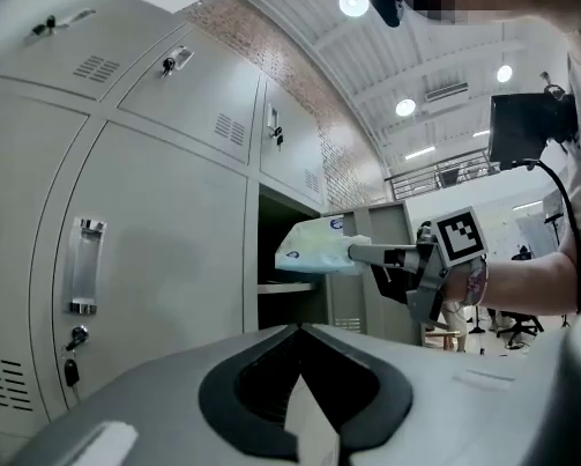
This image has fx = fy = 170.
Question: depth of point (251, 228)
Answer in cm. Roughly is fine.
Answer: 32cm.

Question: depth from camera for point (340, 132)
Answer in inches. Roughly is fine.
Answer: 99in.

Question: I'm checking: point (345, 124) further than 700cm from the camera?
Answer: Nope.

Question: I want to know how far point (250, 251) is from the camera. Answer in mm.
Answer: 307mm.

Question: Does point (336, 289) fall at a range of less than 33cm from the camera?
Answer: Nope.

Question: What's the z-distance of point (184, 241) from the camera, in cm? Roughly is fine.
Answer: 22cm.

